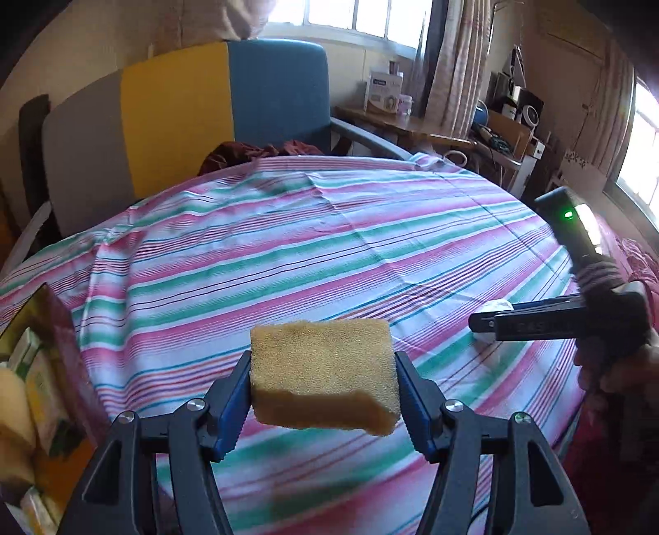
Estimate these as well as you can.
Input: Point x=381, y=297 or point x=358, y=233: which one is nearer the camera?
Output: Point x=381, y=297.
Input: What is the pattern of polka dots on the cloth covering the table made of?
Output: The cloth has no polka dots; it is striped.
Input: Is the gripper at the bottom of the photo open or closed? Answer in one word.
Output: Closed
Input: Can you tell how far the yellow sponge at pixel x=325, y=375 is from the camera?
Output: About 9.9 cm.
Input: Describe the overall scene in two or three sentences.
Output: A black two-fingered gripper holds a block of spongy material above a surface covered with colourful fabric. A container of assorted items sits at the left, and a hand holds another black device at the right. Behind them are a multicoloured chair, curtained windows and a cluttered wooden desk.
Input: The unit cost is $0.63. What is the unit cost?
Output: $0.63 per unit
